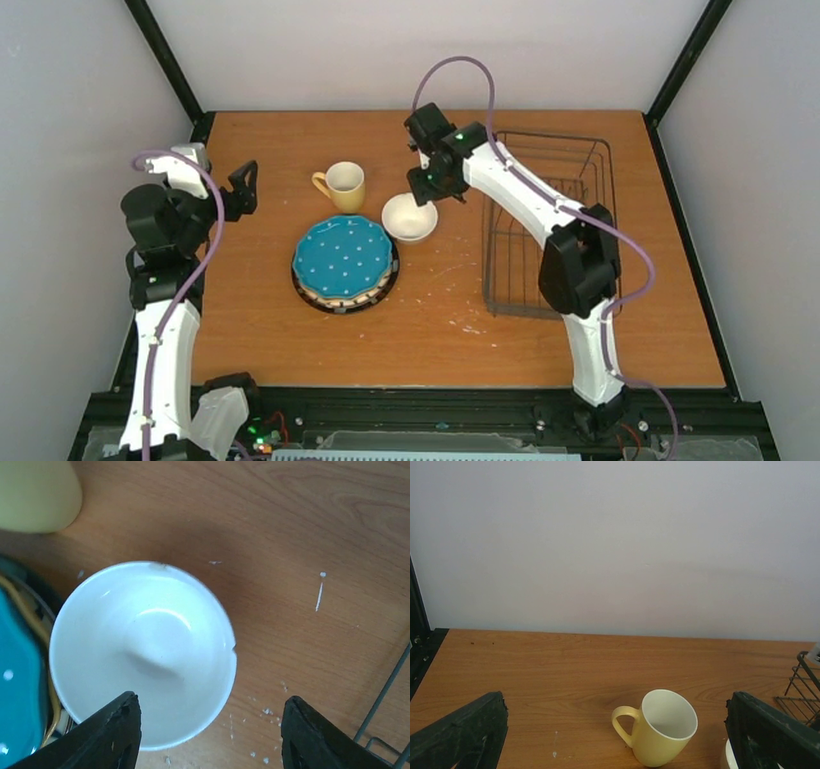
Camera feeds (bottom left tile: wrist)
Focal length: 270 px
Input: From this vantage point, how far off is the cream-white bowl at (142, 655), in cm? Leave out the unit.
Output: 22.1
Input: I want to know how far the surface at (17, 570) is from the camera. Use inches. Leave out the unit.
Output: 8.1
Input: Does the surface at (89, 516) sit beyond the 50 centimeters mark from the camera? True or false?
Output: false
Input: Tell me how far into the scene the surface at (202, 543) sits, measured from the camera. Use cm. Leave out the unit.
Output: 22.3
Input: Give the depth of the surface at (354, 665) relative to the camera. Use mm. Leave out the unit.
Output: 221
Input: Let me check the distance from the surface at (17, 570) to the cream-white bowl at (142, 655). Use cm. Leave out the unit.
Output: 11.7
